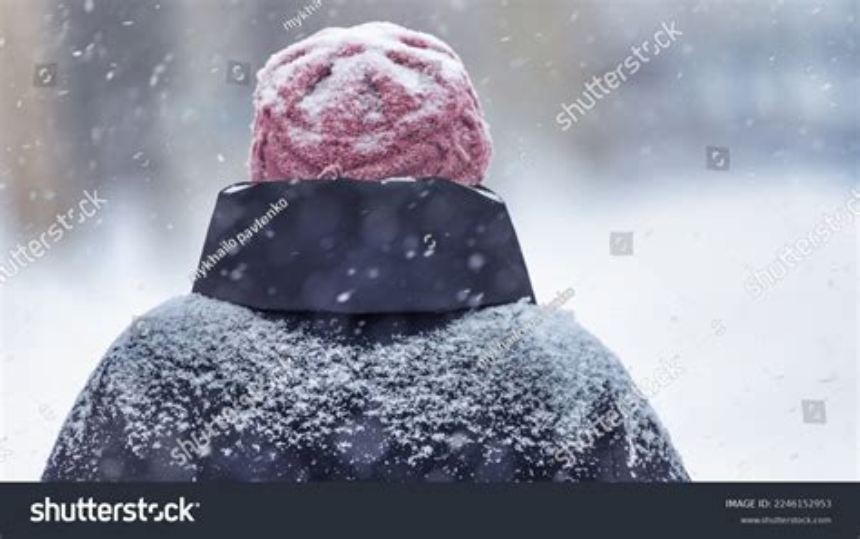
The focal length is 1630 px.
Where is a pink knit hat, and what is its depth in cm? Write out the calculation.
Location: (367, 109)
Edges: (254, 106), (479, 113)
Size in the image = √((479 - 254)² + (113 - 106)²) = 225 px
True size ≈ 20.1 cm
Depth = focal length · true size / size in the image = 1630 · 20.1 / 225 = 145.6 cm
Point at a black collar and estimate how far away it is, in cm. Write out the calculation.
Location: (361, 247)
Edges: (205, 244), (521, 254)
Size in the image = √((521 - 205)² + (254 - 244)²) = 316 px
True size ≈ 28.2 cm
Depth = focal length · true size / size in the image = 1630 · 28.2 / 316 = 145.5 cm
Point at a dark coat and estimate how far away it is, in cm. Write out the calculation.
Location: (360, 354)
Edges: (109, 354), (621, 365)
Size in the image = √((621 - 109)² + (365 - 354)²) = 512 px
True size ≈ 45.6 cm
Depth = focal length · true size / size in the image = 1630 · 45.6 / 512 = 145.2 cm
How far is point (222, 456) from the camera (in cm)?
144.8
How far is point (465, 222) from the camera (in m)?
1.47
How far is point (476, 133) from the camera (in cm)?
147.7
